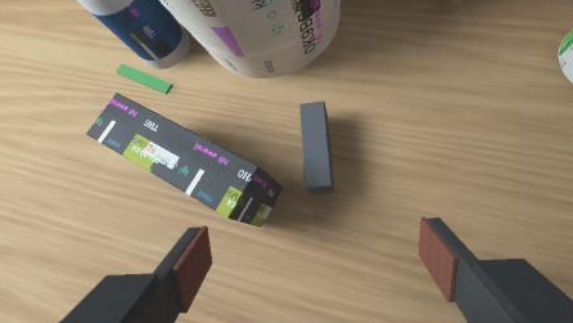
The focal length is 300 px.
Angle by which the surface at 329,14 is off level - 84°
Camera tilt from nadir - 22°
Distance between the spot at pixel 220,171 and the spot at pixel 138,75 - 7 inches
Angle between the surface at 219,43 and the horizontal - 84°
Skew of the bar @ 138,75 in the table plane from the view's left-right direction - 28°
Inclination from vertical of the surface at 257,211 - 0°
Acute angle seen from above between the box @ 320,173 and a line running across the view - 88°
